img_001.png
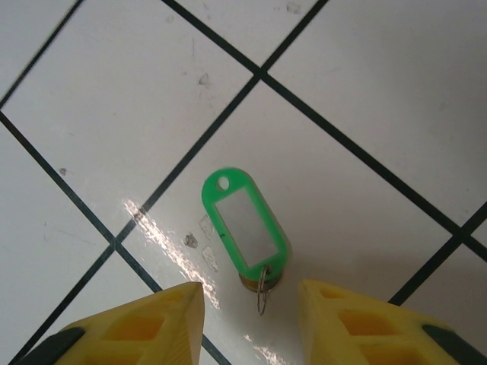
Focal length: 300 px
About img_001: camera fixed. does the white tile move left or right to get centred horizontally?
Left.
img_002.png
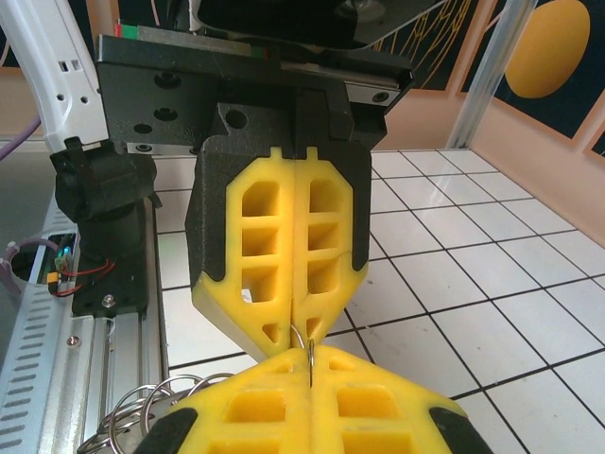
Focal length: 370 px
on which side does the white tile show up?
Right.
